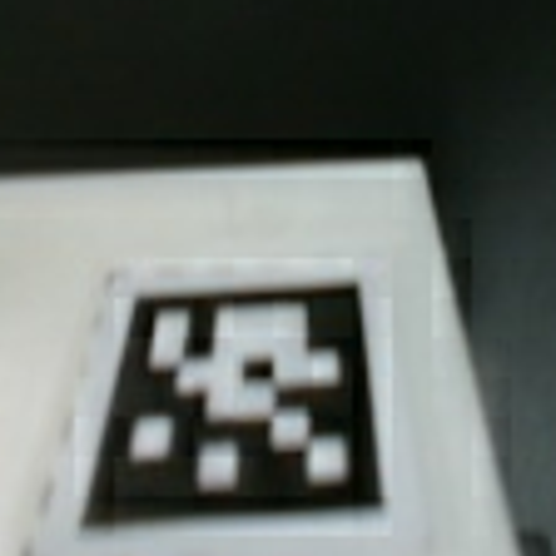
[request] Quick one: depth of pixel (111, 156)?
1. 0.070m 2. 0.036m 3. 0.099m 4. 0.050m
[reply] 3. 0.099m
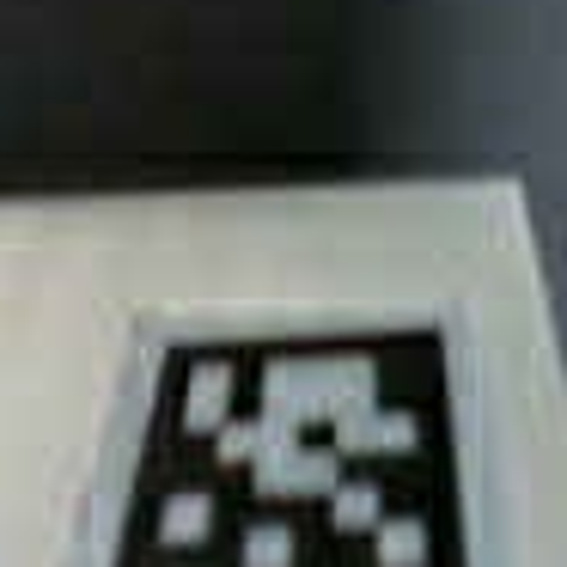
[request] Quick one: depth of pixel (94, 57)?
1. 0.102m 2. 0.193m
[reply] 1. 0.102m
